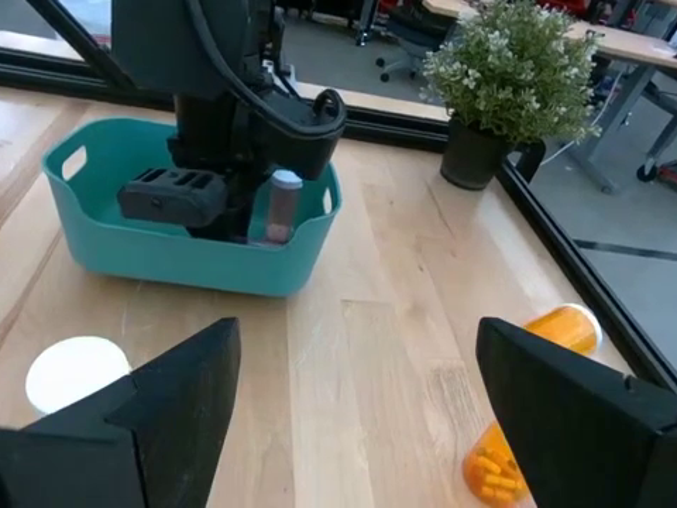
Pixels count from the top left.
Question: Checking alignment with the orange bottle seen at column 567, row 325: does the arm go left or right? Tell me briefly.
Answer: Easy: right.

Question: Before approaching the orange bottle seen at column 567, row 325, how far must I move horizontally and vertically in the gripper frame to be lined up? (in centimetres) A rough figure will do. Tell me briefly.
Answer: You'd move 19 cm to the right and 12 cm down.

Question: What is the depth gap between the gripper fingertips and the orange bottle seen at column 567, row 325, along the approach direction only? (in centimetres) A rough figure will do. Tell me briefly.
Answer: Approximately 22 cm.

